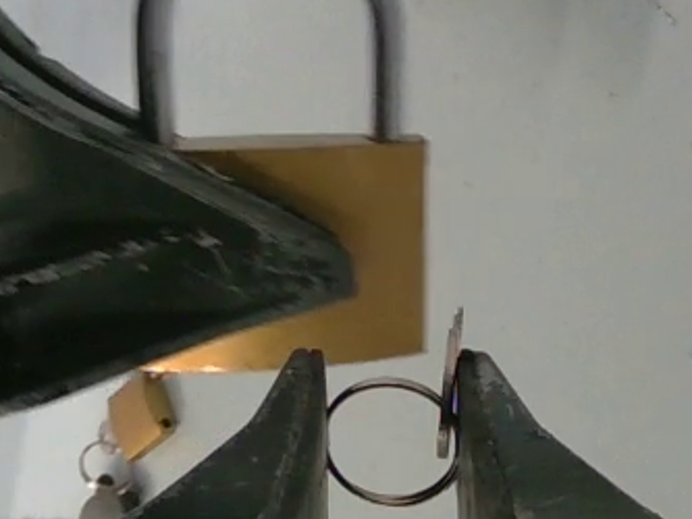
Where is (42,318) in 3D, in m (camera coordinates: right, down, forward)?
(-0.058, 0.011, 0.176)

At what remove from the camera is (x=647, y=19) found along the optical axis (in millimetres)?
251

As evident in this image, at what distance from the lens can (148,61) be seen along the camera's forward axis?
186mm

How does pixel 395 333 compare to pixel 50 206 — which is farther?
pixel 395 333

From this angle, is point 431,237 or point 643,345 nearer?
point 643,345

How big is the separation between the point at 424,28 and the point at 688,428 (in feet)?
0.518

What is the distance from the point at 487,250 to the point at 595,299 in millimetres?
41

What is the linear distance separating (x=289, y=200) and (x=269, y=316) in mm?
25

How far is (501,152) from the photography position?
28.1 centimetres

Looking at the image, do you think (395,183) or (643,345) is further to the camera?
(643,345)

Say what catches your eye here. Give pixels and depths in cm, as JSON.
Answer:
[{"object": "brass padlock", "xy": [358, 233], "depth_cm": 19.1}]

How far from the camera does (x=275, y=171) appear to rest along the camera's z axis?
7.32 inches

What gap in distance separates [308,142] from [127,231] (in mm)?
42

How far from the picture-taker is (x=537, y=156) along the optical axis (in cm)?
27.2

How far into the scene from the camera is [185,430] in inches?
14.67

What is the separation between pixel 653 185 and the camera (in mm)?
247

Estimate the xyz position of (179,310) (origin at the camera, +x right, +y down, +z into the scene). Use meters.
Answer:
(-0.033, 0.010, 0.183)

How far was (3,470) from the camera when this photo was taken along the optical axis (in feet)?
1.530
